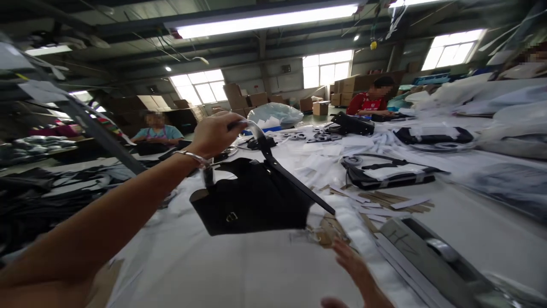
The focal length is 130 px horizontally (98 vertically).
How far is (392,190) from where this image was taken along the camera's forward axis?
0.548m

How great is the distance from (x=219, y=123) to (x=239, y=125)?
4.3cm

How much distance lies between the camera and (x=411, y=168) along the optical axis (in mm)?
579

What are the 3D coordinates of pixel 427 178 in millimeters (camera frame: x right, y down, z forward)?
(667, 136, 561)

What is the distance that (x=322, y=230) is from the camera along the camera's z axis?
42.4 cm

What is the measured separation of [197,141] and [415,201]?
756 millimetres

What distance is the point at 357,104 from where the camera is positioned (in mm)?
1601

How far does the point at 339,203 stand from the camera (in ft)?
1.664

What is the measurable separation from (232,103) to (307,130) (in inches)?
118.30

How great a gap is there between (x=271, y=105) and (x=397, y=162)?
97.26 inches

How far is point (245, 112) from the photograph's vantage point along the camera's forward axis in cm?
407.7

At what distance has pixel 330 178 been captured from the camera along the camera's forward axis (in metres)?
0.648

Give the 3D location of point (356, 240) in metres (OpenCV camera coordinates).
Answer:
(0.250, 0.328, 0.382)

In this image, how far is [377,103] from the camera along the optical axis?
1.586 metres

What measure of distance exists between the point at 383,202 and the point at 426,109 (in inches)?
77.75

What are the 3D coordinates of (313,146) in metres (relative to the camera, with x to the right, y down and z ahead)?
(0.331, -0.085, 1.016)

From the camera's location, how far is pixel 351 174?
625 millimetres
